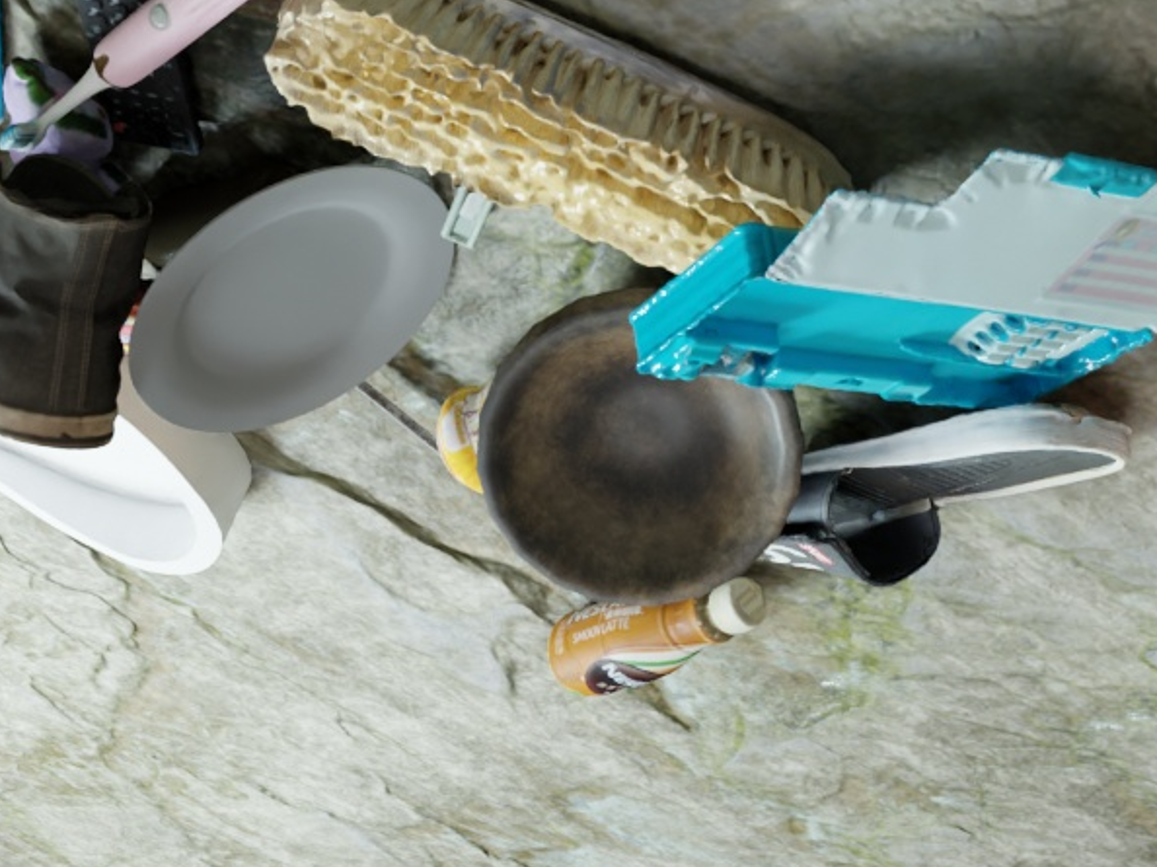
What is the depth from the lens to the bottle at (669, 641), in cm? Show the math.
Edge pixels: (547, 659), (765, 615)
Actual size across the view ≈ 14.1 cm
Size in the image = sqrt((765 - 547)^2 + (659 - 615)^2) = 222 px
Focal length ≈ 1790 px
Depth = focal length * actual size / size in the image = 1790 * 14.1 / 222 = 113.7 cm
